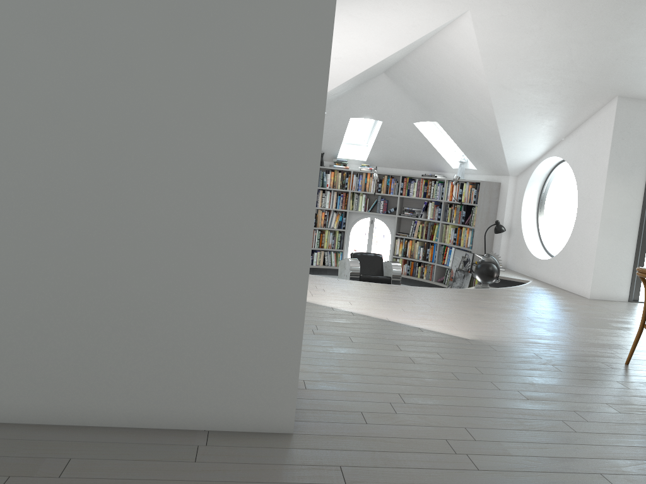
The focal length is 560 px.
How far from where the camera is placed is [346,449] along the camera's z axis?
2.35 meters

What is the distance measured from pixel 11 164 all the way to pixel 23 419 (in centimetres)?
104

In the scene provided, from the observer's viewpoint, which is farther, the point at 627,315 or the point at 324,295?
the point at 627,315

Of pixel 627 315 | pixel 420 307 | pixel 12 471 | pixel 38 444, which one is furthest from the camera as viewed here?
pixel 627 315

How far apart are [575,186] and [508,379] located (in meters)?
31.4

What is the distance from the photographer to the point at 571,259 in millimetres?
7261

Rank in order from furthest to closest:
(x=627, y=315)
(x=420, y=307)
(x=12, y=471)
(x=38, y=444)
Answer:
(x=627, y=315) > (x=420, y=307) > (x=38, y=444) > (x=12, y=471)

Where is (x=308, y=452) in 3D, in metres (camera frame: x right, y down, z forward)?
(-0.06, 0.93, 2.29)

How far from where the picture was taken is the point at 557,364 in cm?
390

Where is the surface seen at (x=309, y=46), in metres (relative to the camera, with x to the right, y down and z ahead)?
(-0.06, -0.74, 2.30)

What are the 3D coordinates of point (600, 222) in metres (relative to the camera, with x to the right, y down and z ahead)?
(3.34, -0.04, 6.74)

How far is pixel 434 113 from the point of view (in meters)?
8.74

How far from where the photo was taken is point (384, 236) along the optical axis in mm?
36088

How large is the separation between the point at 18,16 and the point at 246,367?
1.66 m

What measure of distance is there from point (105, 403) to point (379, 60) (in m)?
4.85

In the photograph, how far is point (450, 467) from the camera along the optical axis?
2.29 meters

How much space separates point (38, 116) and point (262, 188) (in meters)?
0.92

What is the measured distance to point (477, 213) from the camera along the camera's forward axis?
361 inches

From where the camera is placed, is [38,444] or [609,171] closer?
[38,444]

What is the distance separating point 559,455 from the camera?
2489mm

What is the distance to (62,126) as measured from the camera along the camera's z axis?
221 cm

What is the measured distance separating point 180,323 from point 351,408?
39.1 inches

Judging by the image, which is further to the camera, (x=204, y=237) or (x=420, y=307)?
(x=420, y=307)
